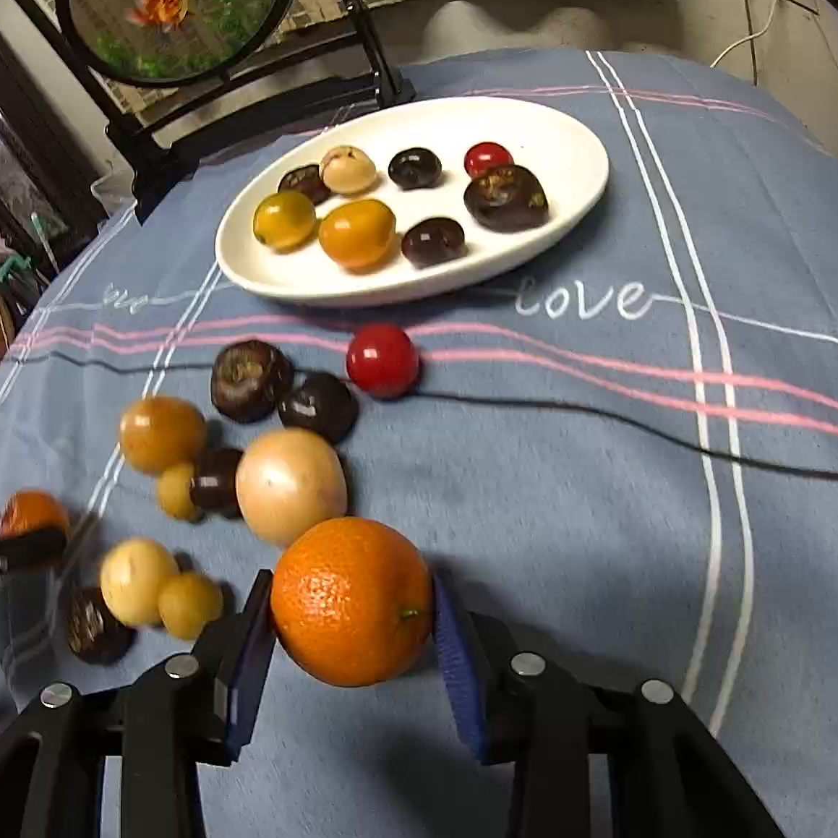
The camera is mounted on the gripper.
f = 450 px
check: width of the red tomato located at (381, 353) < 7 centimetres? Yes
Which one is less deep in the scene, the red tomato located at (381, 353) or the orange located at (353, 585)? The orange
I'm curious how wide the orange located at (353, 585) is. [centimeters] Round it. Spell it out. Four centimetres
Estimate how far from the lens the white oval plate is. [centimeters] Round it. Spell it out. Twenty-two centimetres
